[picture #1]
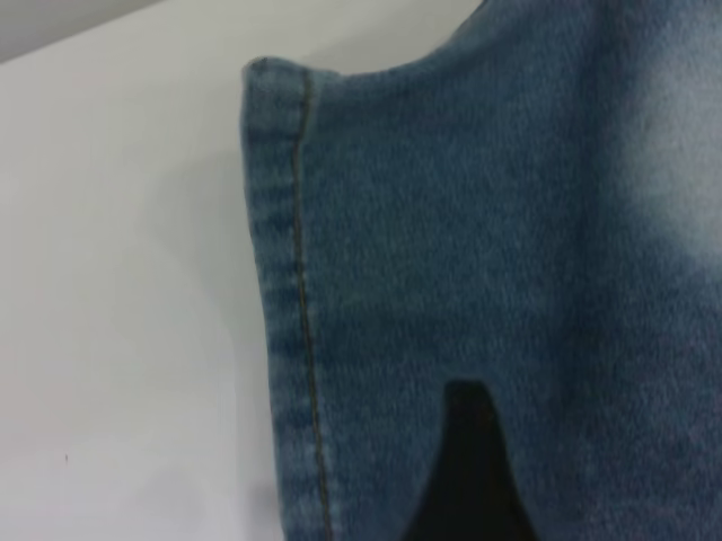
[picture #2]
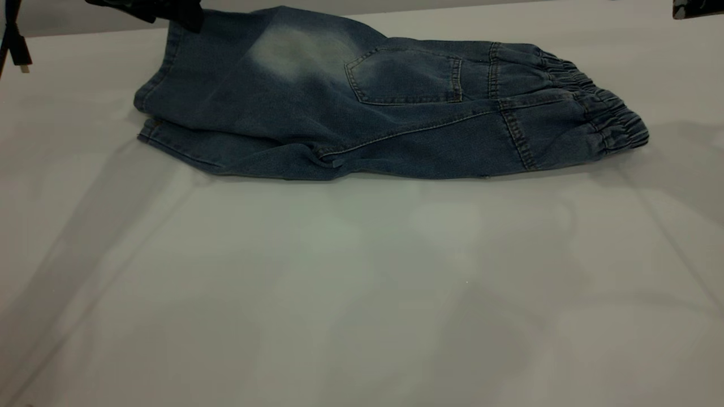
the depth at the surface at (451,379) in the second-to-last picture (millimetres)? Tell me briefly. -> Around 211mm.
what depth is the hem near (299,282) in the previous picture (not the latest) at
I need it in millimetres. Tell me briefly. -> Approximately 223mm.
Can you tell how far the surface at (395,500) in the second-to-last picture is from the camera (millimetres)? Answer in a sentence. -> The depth is 207mm.
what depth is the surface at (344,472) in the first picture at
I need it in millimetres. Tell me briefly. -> 209mm from the camera.
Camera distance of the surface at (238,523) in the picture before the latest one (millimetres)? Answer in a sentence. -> It's roughly 227mm from the lens.
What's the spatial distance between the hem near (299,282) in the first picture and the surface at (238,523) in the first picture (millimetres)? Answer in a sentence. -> I get 82mm.
